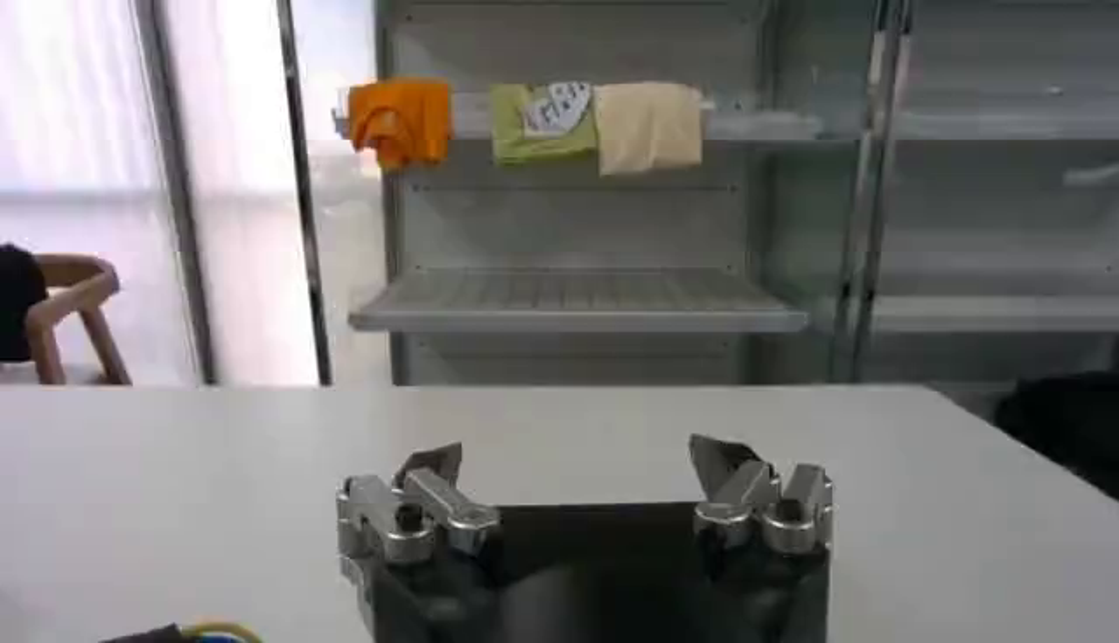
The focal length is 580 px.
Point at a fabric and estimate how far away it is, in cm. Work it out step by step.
Position in the image: (647, 112)
Endpoints: (598, 131), (700, 121)
Apparent span = sqrt((700 - 598)**2 + (131 - 121)**2) = 102 px
True span ~ 18.6 cm
Depth = focal length * true span / apparent span = 580 * 18.6 / 102 = 105.8 cm
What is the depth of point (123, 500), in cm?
39.7
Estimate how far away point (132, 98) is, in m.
1.628
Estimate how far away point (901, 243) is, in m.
1.475
